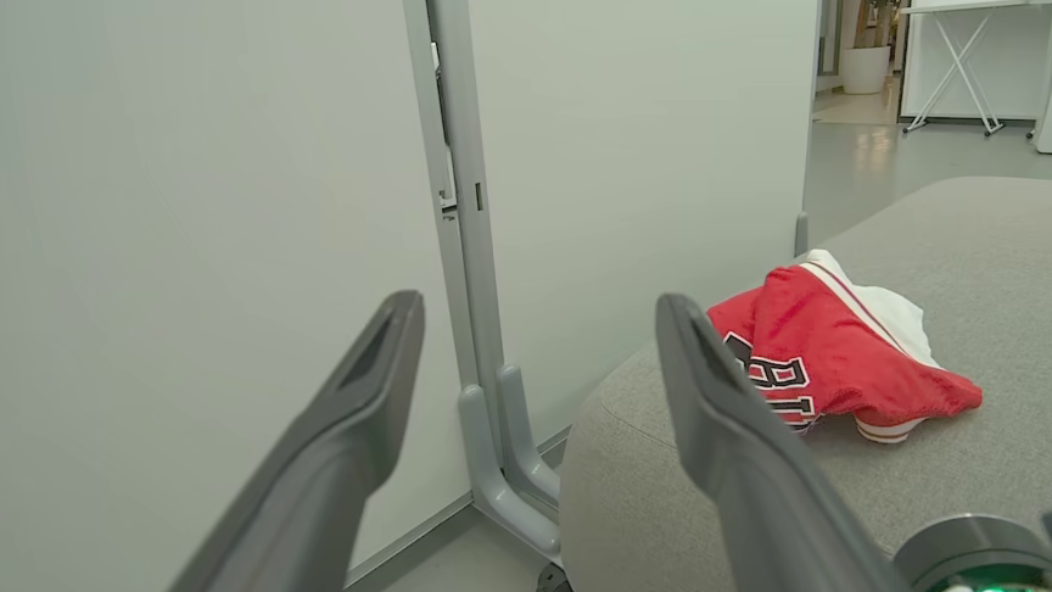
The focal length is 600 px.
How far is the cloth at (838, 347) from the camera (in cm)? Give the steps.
Real size ≈ 15.1 cm
Opposite edges: (779, 268), (904, 437)
Size in pixels = √((904 - 779)² + (437 - 268)²) = 210 px
Distance = focal length · real size / size in pixels = 600 · 15.1 / 210 = 43.1 cm
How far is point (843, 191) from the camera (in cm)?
270.9
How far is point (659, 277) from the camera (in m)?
1.03
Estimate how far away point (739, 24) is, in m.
1.05
